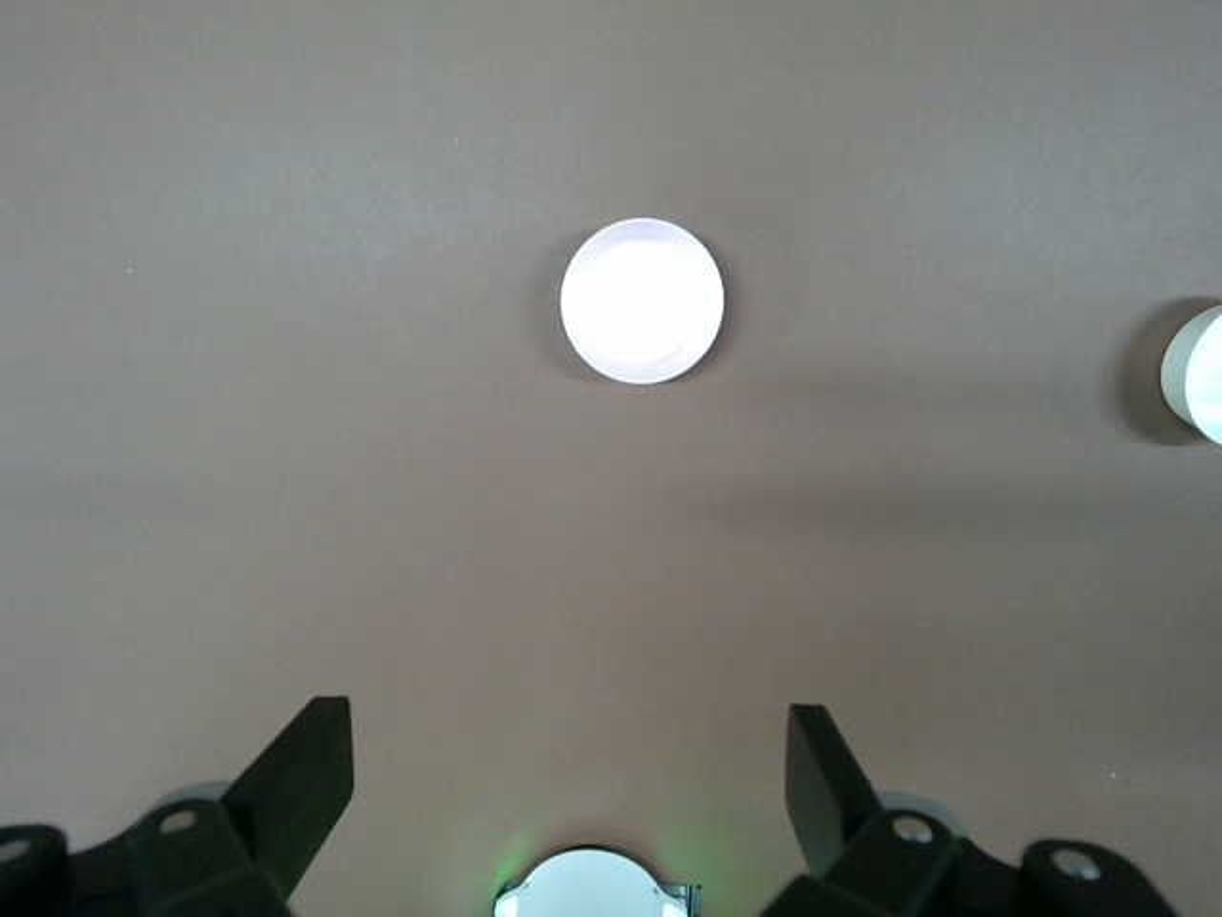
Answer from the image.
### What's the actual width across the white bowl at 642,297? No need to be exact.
around 5 inches

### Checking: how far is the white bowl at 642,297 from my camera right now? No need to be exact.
around 23 inches

